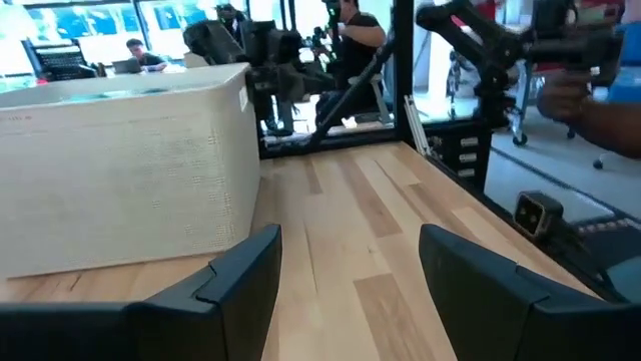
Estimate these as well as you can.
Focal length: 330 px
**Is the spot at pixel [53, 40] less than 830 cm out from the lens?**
yes

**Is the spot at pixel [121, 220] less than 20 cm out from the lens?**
no

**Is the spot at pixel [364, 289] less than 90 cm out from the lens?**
yes

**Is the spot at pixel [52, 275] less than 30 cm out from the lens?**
no

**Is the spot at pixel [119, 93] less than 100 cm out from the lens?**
yes

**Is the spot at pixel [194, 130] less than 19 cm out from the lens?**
no

